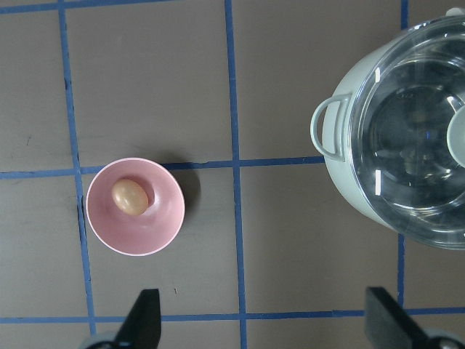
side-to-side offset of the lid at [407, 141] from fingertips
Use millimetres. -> Should be 214 millimetres right.
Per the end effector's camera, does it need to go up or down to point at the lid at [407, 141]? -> Go up to aim at the lid at [407, 141].
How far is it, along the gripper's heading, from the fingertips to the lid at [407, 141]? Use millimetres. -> That'd be 287 millimetres.
